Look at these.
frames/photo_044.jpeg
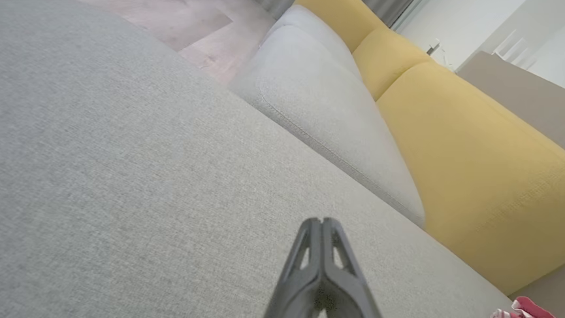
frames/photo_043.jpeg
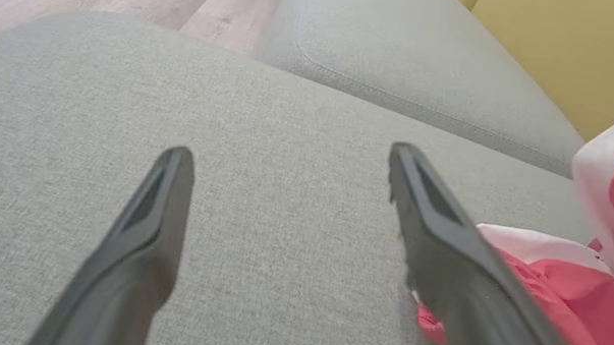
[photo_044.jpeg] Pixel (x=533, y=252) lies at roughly 70.4 cm from the camera.
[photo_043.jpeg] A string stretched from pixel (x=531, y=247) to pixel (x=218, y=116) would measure 24.4 cm.
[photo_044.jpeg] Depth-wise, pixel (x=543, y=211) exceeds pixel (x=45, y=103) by 40.6 cm.
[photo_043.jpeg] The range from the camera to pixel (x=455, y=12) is 132.8 cm.
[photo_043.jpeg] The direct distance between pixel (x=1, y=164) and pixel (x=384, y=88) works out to 53.6 cm.
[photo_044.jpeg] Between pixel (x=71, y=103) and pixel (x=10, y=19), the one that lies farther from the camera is pixel (x=10, y=19).
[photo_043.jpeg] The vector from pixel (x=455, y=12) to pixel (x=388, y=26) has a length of 54.3 cm.
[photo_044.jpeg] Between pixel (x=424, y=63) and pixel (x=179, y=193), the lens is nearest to pixel (x=179, y=193).
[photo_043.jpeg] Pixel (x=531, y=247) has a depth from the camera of 33.6 cm.
